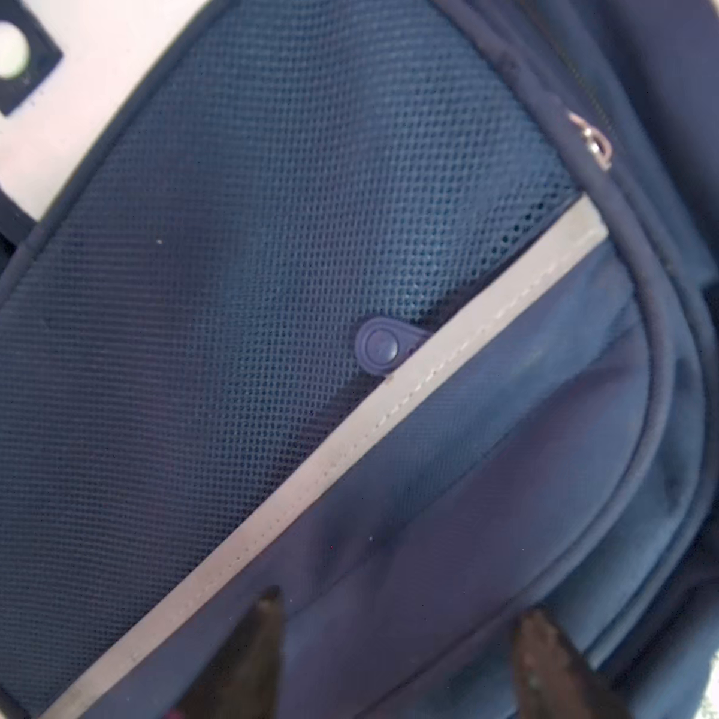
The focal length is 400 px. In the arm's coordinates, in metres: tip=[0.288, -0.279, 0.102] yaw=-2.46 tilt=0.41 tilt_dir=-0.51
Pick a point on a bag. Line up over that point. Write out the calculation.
Bag: at (384, 346)
Where the gripper would land: (402, 576)
Offset right in the picture ≈ -0.003 m
Offset up in the picture ≈ 0.058 m
Picture right, in the arm's axes = (cos(yaw), sin(yaw)) = (cos(-2.46), sin(-2.46)) = (-0.777, -0.630)
Picture up, in the arm's axes = (-sin(yaw), cos(yaw)) = (0.630, -0.777)
Move = offset right × picture right + offset up × picture up = -0.003 × (-0.777, -0.630) + 0.058 × (0.630, -0.777) = (0.039, -0.043) m
New position = tip + move = (0.288, -0.279) + (0.039, -0.043) = (0.327, -0.322) m
Length of the move = √(0.039² + (-0.043)²) = 0.058 m
Lined up to begin with (within 0.02 m)? 0.058 ≥ 0.02, so no
